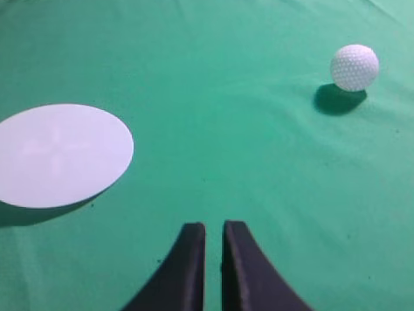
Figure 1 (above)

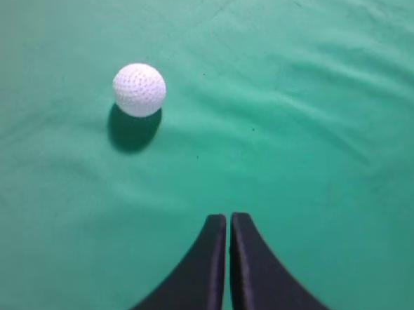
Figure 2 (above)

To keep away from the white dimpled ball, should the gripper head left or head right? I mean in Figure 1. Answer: left
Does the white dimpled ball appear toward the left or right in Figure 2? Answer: left
